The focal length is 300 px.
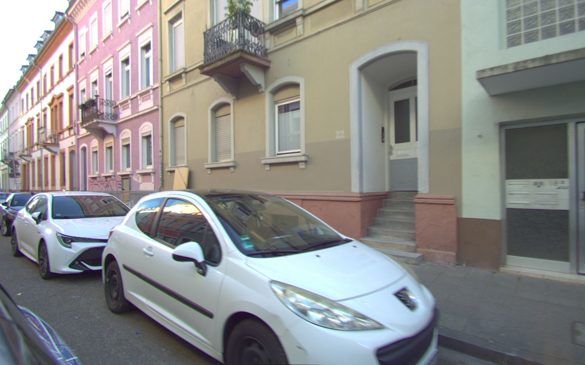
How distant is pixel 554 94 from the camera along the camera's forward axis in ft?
13.5

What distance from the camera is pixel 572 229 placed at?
4.09 m

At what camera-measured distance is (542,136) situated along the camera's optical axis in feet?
14.4

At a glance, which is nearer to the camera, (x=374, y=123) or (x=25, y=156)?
(x=374, y=123)

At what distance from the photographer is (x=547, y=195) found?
4.32 meters

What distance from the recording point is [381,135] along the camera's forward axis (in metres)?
6.74

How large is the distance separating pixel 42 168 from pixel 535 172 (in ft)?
106

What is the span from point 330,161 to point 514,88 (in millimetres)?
3279

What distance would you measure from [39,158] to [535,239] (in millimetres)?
33462

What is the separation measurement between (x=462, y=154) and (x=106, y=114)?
16.5 meters

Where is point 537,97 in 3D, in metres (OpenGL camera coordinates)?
(3.49, 1.15, -4.25)

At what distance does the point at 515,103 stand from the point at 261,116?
5320mm

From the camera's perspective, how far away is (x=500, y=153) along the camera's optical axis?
4.50 m

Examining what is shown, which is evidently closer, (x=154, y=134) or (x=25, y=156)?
(x=154, y=134)

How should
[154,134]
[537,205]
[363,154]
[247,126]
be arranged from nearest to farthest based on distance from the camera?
[537,205] → [363,154] → [247,126] → [154,134]

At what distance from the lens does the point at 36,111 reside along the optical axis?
89.8ft

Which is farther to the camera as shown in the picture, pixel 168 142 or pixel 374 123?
pixel 168 142

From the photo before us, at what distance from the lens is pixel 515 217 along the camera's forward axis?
455cm

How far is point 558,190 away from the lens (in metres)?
4.24

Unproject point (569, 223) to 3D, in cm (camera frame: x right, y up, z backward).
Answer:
(383, -56, -414)

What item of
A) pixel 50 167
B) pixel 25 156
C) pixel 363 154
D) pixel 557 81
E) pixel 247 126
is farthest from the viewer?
pixel 25 156

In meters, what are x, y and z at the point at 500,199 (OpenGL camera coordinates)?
(3.17, -0.26, -4.52)

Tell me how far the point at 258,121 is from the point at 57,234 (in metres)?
4.84
